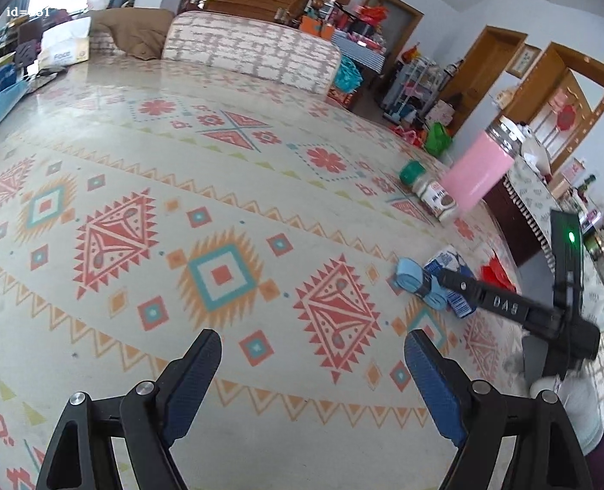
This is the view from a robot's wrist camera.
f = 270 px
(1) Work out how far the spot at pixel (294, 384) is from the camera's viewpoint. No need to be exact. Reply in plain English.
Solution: It's 15 centimeters away.
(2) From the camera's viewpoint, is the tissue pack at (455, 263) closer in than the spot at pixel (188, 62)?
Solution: Yep
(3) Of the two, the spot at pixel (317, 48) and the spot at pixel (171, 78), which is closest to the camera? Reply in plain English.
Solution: The closer one is the spot at pixel (171, 78).
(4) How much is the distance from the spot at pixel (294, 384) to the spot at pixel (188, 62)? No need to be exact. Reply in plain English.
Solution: I'd say 63 centimeters.
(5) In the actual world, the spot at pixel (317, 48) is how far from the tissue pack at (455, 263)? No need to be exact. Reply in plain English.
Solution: Best guess: 54 centimeters.
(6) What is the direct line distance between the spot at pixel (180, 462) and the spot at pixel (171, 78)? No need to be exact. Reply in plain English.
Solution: roughly 53 centimeters
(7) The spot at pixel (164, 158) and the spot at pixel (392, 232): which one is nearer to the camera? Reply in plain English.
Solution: The closer one is the spot at pixel (164, 158).
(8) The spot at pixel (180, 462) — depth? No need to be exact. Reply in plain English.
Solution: Somewhere near 10 centimeters.
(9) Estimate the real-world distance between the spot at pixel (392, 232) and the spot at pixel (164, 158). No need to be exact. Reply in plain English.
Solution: I'd say 26 centimeters.
